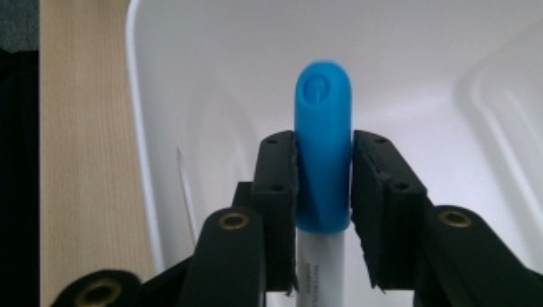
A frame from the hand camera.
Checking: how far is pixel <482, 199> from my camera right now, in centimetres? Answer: 23.7 cm
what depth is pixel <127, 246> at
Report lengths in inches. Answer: 8.6 in
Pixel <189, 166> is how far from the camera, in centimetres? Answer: 14.5 cm
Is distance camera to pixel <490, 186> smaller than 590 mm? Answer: yep
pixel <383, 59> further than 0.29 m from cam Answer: nope
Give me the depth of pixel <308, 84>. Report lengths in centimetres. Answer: 9.7 cm
